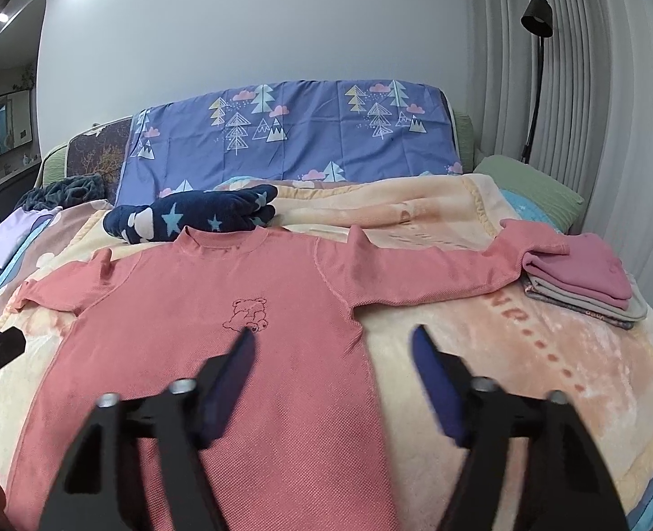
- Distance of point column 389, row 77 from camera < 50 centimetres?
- no
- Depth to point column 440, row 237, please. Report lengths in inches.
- 21.9 inches
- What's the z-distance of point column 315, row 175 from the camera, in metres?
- 1.048 metres
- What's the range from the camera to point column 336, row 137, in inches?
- 41.6 inches
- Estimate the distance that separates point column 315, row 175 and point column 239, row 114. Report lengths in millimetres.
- 439 millimetres
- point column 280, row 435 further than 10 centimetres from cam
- yes
